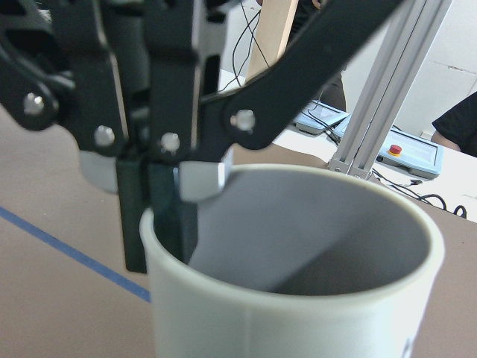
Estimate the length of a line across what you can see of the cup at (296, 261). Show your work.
Actual size ≈ 7.6 cm
Opposite edges: (147, 261), (441, 261)
Size in the image = 441 − 147 = 294 px
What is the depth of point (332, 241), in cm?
13.7
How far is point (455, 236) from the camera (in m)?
0.51
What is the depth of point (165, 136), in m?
0.08
